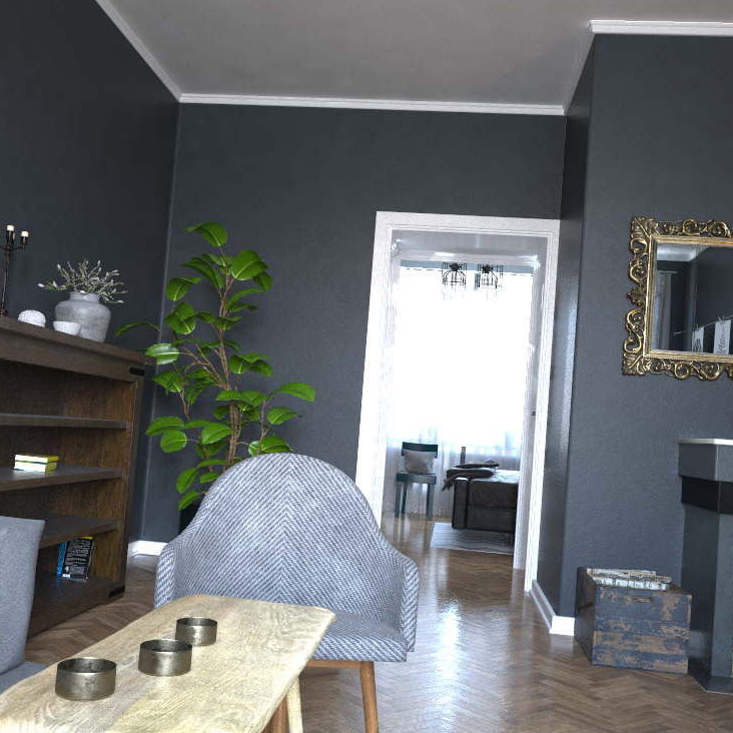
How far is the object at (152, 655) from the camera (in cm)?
122.7
